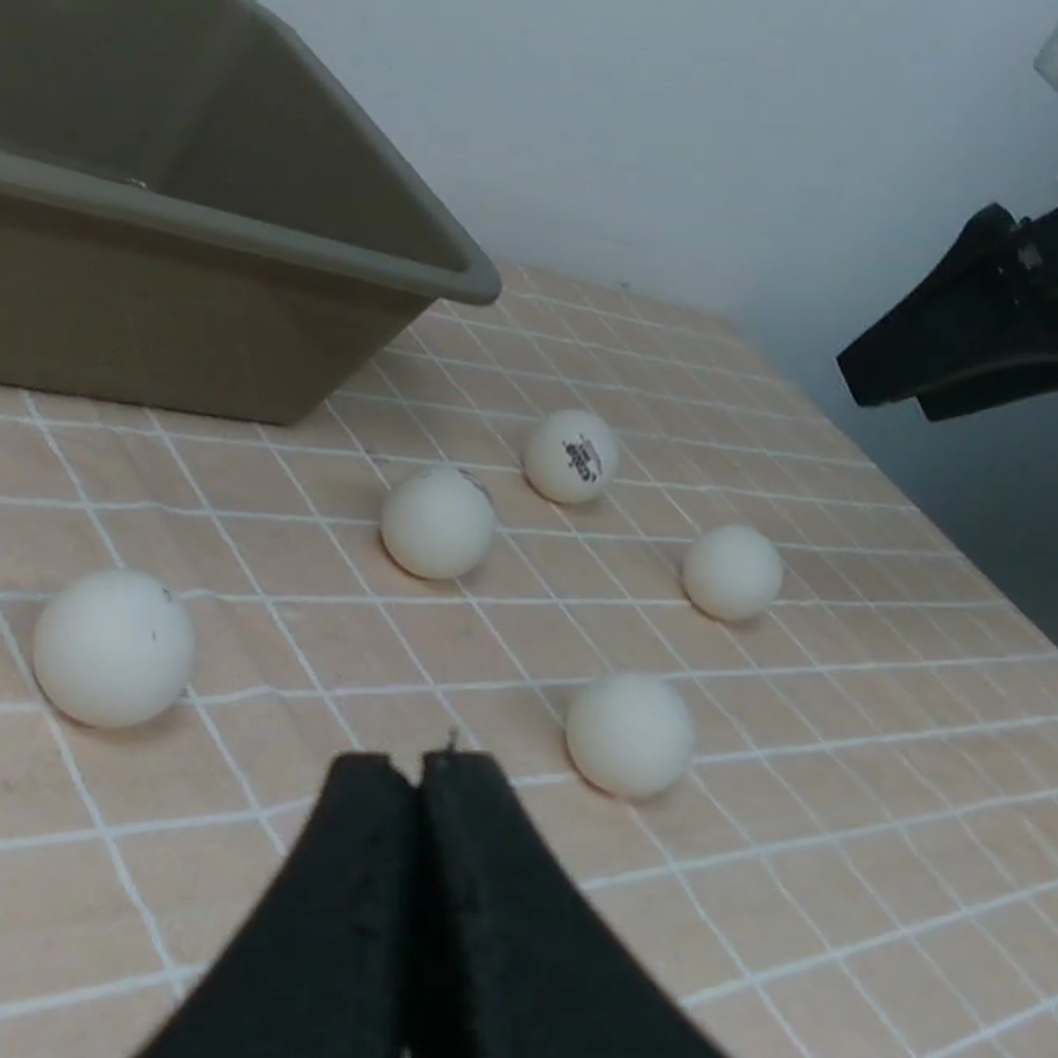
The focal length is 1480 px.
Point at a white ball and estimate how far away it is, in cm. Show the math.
Location: (116, 624)
Edges: (33, 648), (194, 648)
Size in the image = 194 - 33 = 161 px
Actual size ≈ 3.8 cm
Depth = focal length × actual size / size in the image = 1480 × 3.8 / 161 = 34.9 cm
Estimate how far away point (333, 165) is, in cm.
58.2
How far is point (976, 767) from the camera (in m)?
0.640
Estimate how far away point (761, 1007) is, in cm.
42.4
